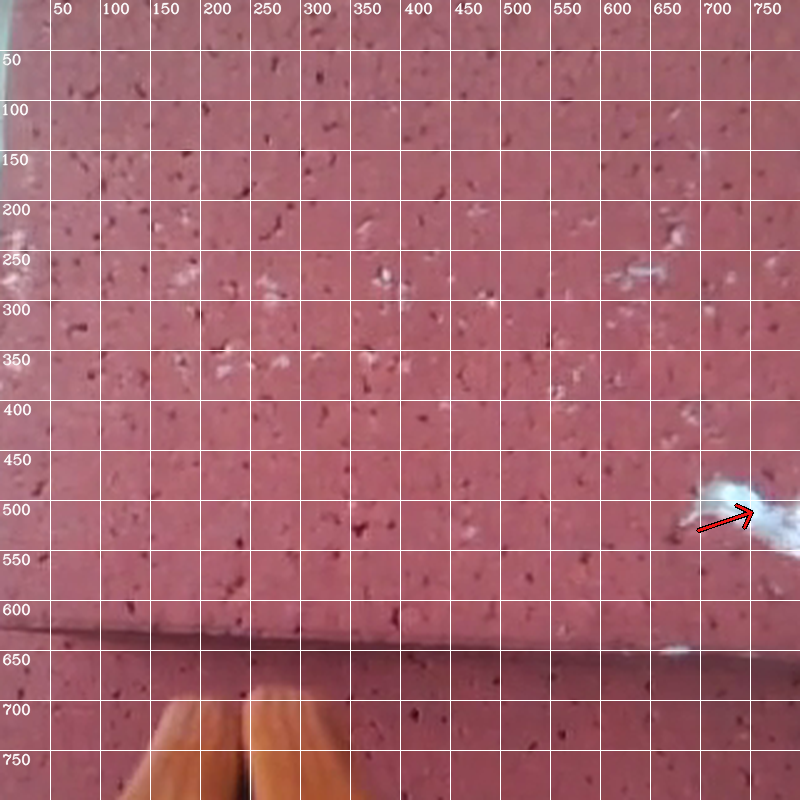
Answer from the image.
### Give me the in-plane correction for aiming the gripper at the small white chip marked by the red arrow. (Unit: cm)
Getting the TCP in line with the small white chip marked by the red arrow takes 7.1 centimetres right and 0.5 centimetres up.

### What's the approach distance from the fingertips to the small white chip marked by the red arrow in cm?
Ignoring sideways offset, the small white chip marked by the red arrow is ahead of the fingertips along the gripper's pointing direction by 5.7 centimetres.

